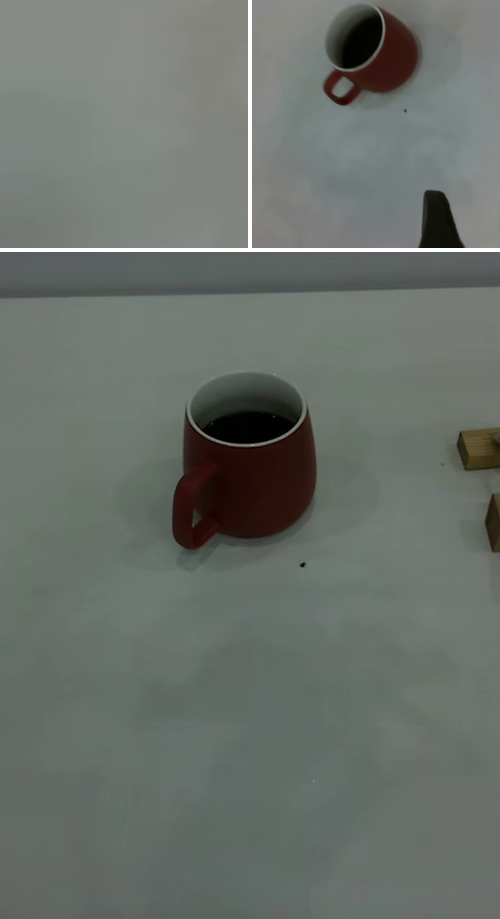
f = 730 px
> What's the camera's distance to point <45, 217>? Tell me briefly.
Maybe 51.2 cm.
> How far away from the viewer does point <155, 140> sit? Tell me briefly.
Point <155, 140> sits about 55.1 cm away.
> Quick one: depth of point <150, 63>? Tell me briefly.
About 58.5 cm from the camera.
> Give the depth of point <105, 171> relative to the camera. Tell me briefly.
Looks like 53.5 cm.
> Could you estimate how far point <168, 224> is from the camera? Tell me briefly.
It's roughly 51.8 cm from the lens.
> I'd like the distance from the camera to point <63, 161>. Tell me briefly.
I'd estimate 53.5 cm.
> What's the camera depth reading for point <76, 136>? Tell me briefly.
54.6 cm or so.
